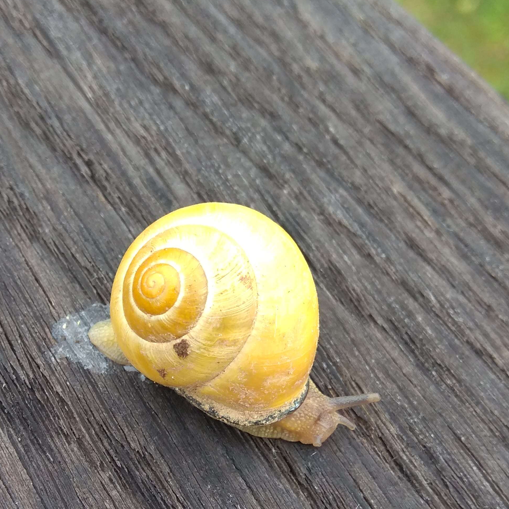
<question>Not the length, the width: how wide is the yellow snail shell near x=224, y=321 in cm? Just the number.</question>
<answer>1.8</answer>
<question>Give the true size of the yellow snail shell near x=224, y=321 along its longest axis. Give it in cm. Just the number.</question>
<answer>2.5</answer>
<question>Estimate depth: the yellow snail shell near x=224, y=321. Give it in cm. Just the number.</question>
<answer>8.6</answer>
